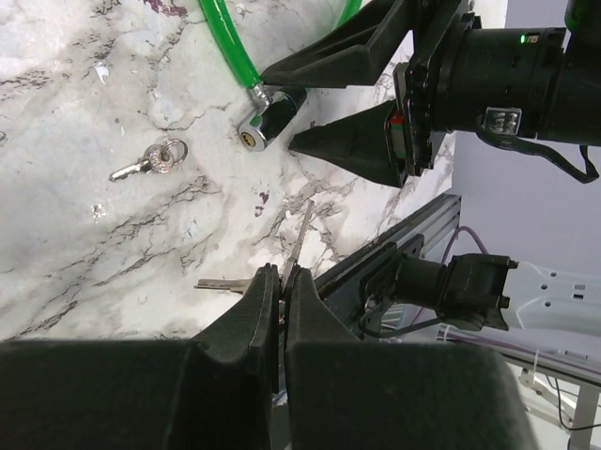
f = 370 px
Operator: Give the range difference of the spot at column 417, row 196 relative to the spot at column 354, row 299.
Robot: 122mm.
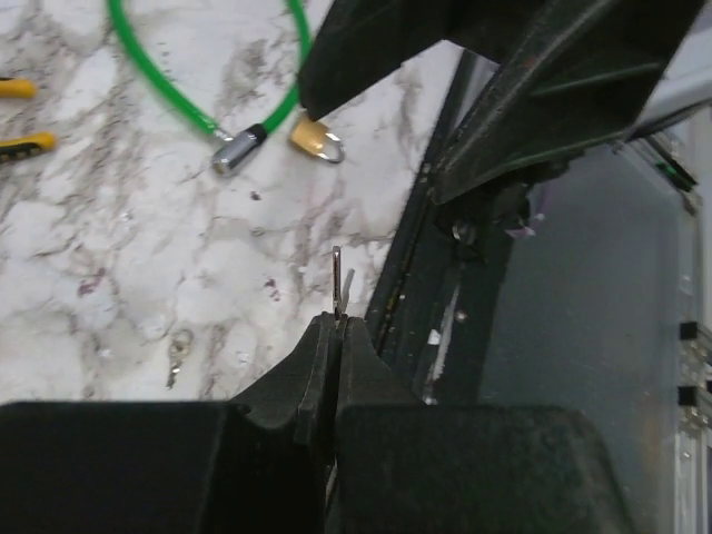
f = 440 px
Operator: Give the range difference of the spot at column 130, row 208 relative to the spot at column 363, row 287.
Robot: -90mm.
